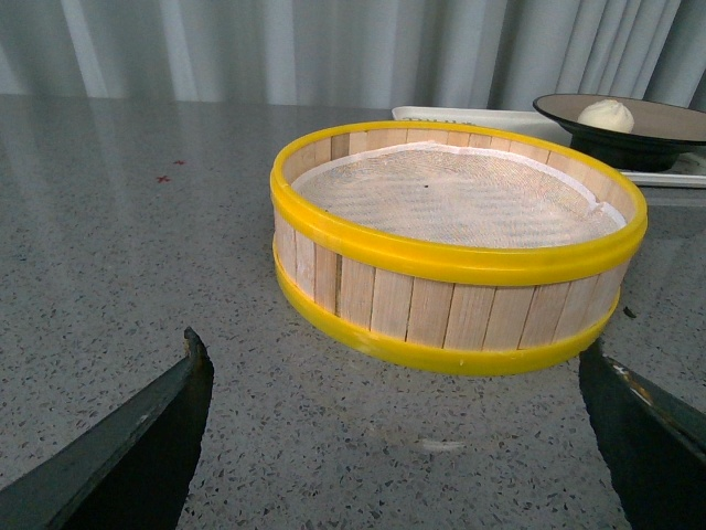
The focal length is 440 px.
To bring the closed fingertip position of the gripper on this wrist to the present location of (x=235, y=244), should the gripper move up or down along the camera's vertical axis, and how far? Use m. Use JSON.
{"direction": "up", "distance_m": 0.040}

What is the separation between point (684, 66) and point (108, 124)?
0.876 metres

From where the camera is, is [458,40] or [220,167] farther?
[458,40]

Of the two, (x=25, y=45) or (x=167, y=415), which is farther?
(x=25, y=45)

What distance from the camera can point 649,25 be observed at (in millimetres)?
649

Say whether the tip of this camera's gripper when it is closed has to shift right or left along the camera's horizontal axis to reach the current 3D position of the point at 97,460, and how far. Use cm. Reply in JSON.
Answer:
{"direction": "left", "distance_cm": 4.7}

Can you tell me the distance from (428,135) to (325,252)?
0.202 metres

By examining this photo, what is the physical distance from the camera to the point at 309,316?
234 mm

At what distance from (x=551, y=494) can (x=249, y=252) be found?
0.224 metres

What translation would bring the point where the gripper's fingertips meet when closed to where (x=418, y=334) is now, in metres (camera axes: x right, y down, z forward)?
(0.021, 0.007, 0.101)

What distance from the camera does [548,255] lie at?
0.183 metres

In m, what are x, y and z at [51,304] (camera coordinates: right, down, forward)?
(-0.169, 0.018, 0.245)

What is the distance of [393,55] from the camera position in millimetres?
671

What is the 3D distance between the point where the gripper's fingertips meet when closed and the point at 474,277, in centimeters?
9.2

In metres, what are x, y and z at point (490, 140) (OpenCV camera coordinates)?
(0.111, -0.105, 0.353)

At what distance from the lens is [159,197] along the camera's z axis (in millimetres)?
376

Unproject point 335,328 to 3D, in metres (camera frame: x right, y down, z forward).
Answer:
(-0.008, 0.029, 0.222)

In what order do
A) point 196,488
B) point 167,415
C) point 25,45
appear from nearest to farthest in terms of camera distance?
point 167,415
point 196,488
point 25,45

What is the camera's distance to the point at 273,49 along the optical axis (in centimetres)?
67.0

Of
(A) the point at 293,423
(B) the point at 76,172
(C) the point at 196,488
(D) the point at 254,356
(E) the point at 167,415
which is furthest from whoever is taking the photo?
(B) the point at 76,172

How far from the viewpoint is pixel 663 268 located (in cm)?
31.0

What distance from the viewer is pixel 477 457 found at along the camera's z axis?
171 millimetres

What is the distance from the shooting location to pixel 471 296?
0.614ft

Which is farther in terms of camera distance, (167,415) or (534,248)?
(534,248)

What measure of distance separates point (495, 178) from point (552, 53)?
1.464 ft

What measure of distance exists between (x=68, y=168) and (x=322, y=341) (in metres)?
0.360

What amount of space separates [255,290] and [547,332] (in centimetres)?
16.1
